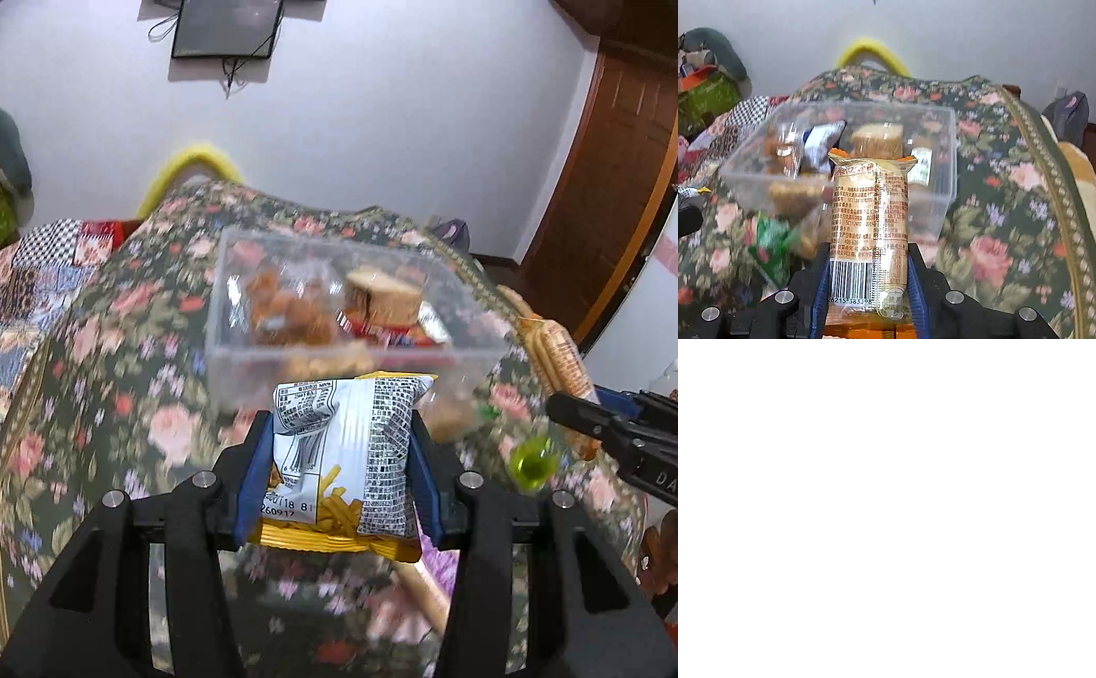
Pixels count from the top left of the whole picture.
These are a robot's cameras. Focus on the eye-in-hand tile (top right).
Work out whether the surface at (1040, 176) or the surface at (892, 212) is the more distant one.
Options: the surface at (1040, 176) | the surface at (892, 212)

the surface at (1040, 176)

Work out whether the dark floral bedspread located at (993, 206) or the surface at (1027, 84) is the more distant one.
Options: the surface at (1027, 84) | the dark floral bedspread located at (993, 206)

the surface at (1027, 84)

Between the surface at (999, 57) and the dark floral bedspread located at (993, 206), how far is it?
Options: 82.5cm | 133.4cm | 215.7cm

133.4cm

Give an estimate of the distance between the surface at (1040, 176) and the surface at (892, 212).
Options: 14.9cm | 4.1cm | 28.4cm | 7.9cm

28.4cm

